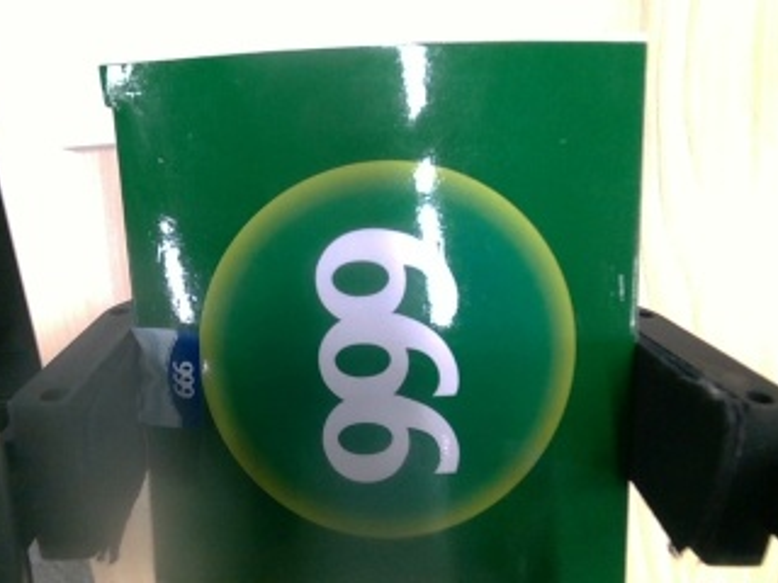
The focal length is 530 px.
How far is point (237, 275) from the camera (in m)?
0.077
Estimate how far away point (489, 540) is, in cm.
8.2
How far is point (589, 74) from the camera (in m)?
0.071
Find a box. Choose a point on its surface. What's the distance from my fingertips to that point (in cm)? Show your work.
Where the fingertips would meet: at (366, 321), depth: about 11.2 cm
Box: at (382, 183), depth: about 7.3 cm
Forward = object depth - fingertip depth = 7.3 - 11.2 = -3.9 cm
Right of the fingertips: about -0.1 cm
Down from the fingertips: about -2.1 cm
Total distance = sqrt(forward^2 + right^2 + down^2) = sqrt((-3.9)^2 + (-0.1)^2 + (-2.1)^2) = 4.4 cm
